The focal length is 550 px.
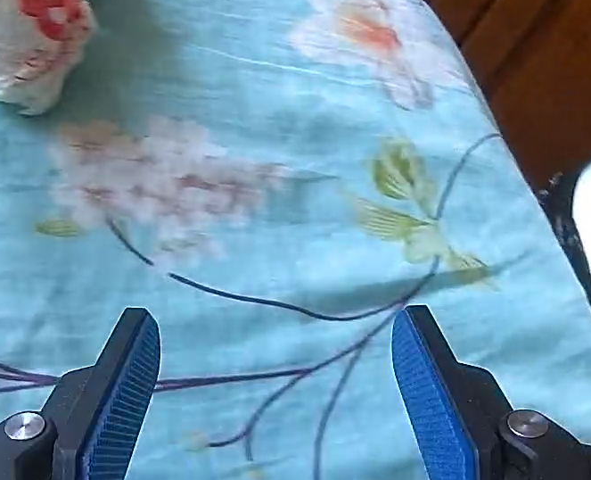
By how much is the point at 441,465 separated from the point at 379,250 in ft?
0.483

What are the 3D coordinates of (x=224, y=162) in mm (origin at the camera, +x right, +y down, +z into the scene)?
(-29, -31, 223)

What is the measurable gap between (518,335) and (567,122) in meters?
0.666

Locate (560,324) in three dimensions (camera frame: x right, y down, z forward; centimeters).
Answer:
(12.6, 4.3, 24.4)

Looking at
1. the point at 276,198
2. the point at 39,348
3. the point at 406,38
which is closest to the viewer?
the point at 39,348

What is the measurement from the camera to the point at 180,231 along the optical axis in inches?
7.96

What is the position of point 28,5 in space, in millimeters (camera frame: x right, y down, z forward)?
(-90, -77, 159)

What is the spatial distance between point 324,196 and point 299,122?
0.040 meters

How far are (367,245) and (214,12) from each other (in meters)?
0.145

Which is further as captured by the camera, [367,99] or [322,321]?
[367,99]

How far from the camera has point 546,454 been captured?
2.92 inches

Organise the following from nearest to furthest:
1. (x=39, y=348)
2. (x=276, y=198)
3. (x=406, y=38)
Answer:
(x=39, y=348) < (x=276, y=198) < (x=406, y=38)

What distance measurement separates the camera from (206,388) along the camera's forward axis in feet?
0.584

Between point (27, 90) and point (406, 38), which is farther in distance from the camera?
point (406, 38)

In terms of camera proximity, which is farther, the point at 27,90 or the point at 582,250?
the point at 582,250

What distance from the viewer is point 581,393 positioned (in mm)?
228

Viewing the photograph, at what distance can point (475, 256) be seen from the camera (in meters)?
0.247

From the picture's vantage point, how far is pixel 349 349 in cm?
20.3

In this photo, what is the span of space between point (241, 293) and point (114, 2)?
16.0 cm

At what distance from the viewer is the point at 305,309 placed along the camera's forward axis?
0.205 metres

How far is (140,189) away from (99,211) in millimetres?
18

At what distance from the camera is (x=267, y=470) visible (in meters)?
0.171

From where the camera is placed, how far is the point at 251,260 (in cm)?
20.7
